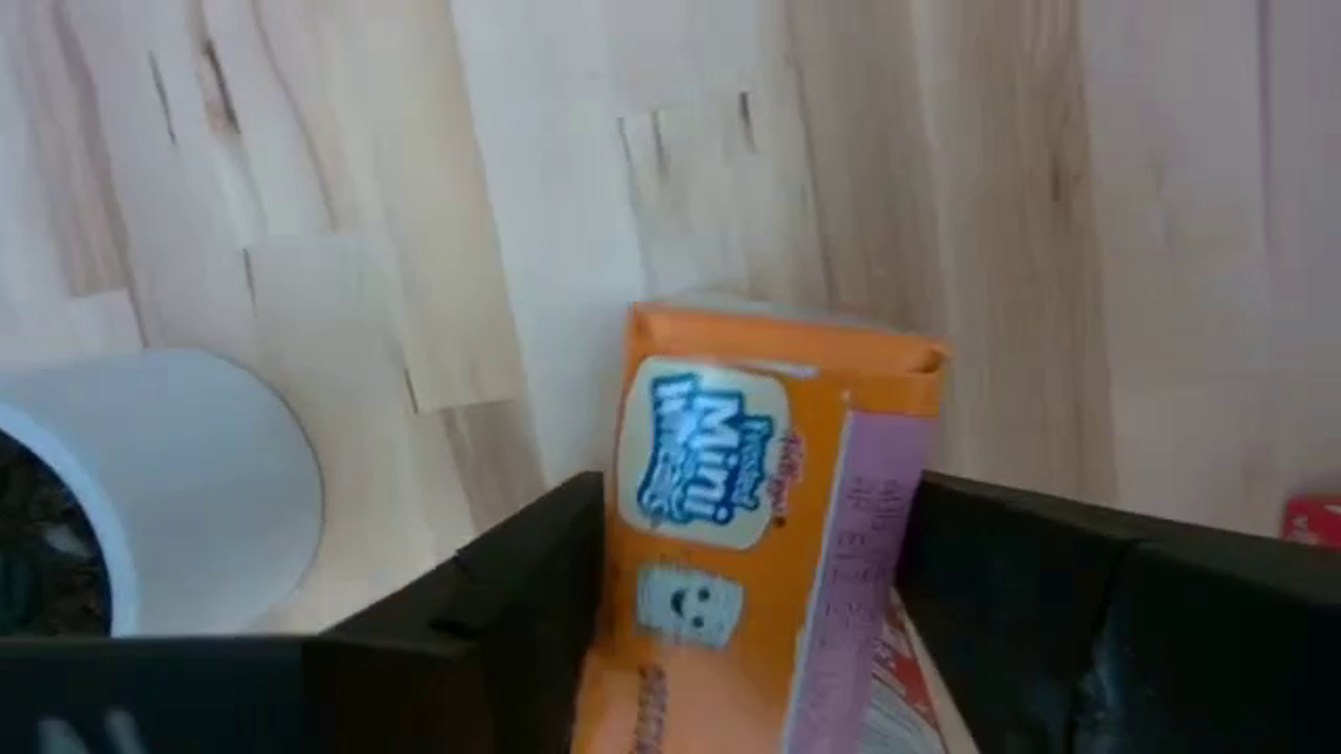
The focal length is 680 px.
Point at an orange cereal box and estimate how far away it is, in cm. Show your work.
Location: (780, 407)
Edges: (606, 522), (895, 559)
Apparent size = sqrt((895 - 606)^2 + (559 - 522)^2) = 291 px
True size: about 3.8 cm
Distance = focal length * true size / apparent size = 680 * 3.8 / 291 = 8.9 cm
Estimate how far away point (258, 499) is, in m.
0.210
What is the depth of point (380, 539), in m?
0.238
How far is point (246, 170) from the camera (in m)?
0.233
